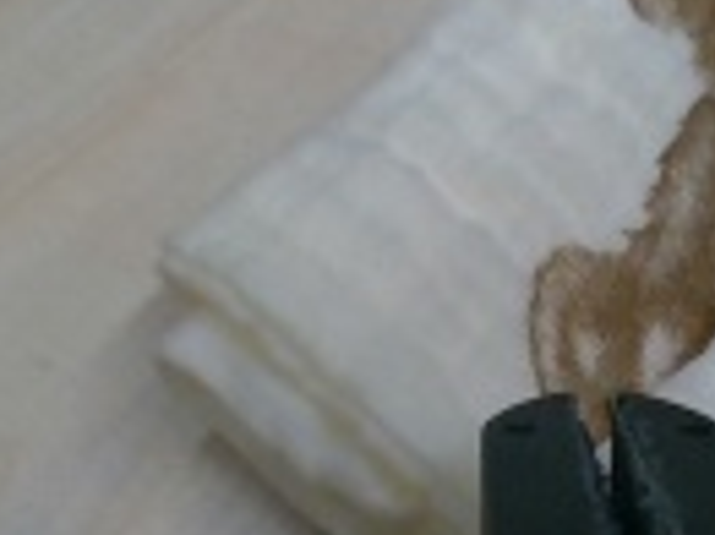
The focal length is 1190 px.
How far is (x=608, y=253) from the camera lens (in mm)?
136

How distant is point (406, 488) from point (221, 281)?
0.040 meters

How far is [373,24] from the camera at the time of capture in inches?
6.87

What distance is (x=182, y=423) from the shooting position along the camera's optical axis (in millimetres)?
144

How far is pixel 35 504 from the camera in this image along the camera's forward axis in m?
0.141

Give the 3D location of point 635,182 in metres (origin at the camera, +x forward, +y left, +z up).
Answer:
(0.141, -0.034, 0.010)

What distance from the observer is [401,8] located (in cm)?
17.6

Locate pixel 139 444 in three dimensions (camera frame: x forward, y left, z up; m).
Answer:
(0.143, 0.026, -0.021)

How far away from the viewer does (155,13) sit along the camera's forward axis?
0.179 meters

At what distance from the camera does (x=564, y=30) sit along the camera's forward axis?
15.3 cm

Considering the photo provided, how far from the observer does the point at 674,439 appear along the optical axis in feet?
0.302

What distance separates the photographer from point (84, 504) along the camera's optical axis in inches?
5.52

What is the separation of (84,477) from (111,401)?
0.010 metres

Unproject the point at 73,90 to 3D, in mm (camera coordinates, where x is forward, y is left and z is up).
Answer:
(173, 38, 24)

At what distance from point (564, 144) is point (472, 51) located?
0.018 meters

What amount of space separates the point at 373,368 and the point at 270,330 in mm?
15
